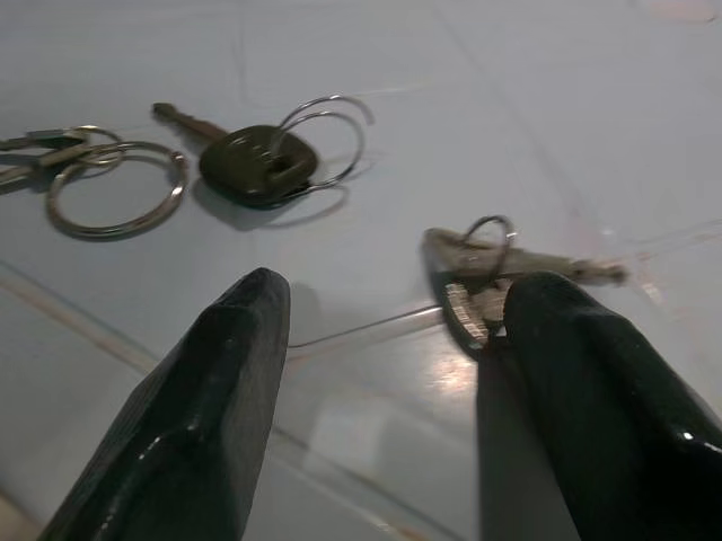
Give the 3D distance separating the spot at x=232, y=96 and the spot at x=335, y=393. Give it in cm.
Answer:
about 13.1 cm
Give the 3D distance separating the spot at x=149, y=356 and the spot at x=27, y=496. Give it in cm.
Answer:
about 3.1 cm
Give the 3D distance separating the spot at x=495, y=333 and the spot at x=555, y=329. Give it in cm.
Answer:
about 3.2 cm
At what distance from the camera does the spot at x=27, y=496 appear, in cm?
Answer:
about 8.3 cm
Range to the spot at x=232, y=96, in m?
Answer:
about 0.179 m
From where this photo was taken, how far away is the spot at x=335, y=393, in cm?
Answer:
about 9.9 cm
